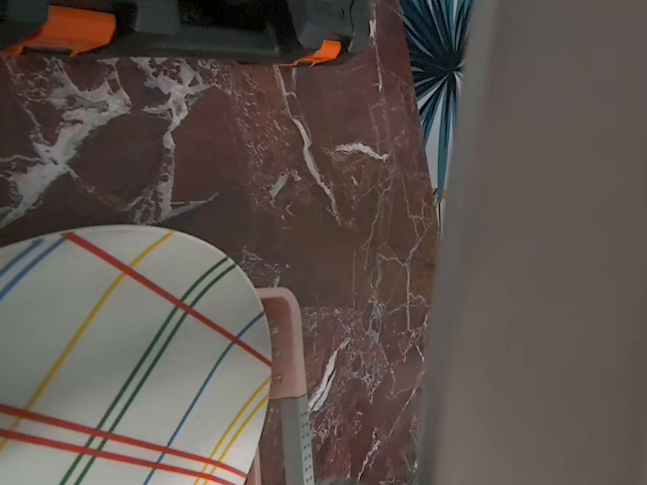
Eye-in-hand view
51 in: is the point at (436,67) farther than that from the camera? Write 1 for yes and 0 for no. 0
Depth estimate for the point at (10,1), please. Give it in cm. It's about 24.6 cm away.
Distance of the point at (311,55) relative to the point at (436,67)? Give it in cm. About 41.9 cm, straight-line.
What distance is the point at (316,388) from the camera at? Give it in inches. Estimated at 20.6 in.
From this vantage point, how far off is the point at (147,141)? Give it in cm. About 39.1 cm from the camera.
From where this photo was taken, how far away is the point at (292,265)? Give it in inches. 20.0 in.
